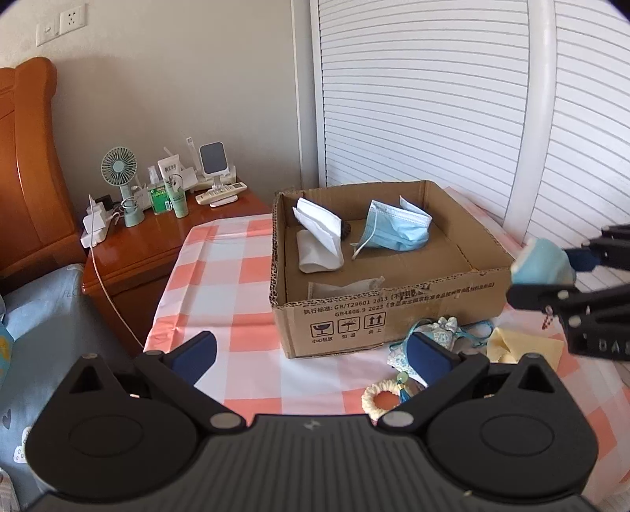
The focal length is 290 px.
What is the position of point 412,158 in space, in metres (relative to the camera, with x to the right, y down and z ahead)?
(0.255, -0.271, 0.682)

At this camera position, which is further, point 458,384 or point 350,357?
point 350,357

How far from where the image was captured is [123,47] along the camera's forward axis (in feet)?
1.806

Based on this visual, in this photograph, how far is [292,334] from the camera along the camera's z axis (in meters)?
0.261

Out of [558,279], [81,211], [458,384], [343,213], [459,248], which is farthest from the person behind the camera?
[81,211]

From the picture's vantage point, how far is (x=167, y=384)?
0.234 ft

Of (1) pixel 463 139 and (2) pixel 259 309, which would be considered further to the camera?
(1) pixel 463 139

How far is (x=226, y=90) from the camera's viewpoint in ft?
2.650

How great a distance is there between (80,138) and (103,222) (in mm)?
326

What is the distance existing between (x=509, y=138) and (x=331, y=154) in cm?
67.1

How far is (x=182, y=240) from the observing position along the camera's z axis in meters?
0.596

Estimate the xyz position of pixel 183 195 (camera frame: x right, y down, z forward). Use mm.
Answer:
(-316, -171, 662)

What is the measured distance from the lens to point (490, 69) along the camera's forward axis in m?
0.386

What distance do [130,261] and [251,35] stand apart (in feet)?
2.602

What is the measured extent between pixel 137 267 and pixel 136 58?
0.649m

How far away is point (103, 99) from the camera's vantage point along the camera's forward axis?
2.000 feet

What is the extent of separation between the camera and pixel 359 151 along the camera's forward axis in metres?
0.860

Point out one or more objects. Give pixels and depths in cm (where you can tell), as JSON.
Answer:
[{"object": "folded white cloth", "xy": [319, 246], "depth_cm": 37.9}, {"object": "grey pouch", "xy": [348, 289]}, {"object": "face mask", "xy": [394, 232], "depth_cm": 38.4}, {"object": "checked tablecloth", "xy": [221, 276], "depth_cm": 39.9}]
